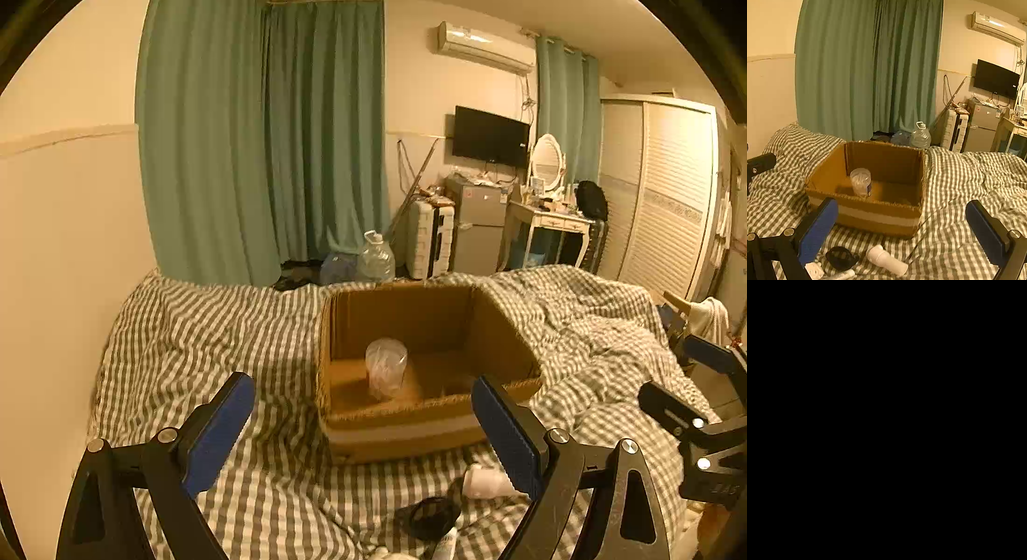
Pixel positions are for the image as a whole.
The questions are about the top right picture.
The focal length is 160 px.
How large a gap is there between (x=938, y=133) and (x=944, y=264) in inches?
90.33

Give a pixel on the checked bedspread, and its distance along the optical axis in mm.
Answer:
[966,188], 512 mm

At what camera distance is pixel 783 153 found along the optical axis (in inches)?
21.28

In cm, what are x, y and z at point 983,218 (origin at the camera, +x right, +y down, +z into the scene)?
(5.7, 4.6, 7.2)

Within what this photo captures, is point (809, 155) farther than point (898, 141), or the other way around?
point (898, 141)

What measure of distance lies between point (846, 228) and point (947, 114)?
73.12 inches

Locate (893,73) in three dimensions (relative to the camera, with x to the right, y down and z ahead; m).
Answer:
(0.087, -1.017, 2.263)

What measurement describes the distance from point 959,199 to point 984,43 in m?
2.349

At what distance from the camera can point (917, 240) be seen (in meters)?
0.337

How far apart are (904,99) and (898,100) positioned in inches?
3.89

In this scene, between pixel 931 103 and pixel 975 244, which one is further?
pixel 931 103

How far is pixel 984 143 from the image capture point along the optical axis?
184.7cm

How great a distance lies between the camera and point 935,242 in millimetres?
316

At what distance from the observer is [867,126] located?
2.329 metres

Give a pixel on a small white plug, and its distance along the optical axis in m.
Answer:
(814, 271), 0.224 m

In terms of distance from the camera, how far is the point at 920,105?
2.254 metres

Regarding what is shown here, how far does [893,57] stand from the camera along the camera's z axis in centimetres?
216.4

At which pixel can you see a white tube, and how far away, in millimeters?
[887, 260], 264 millimeters

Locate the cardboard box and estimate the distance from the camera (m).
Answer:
(867,188), 0.455 m

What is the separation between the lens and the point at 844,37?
1.301m

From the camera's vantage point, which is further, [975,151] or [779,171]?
[975,151]
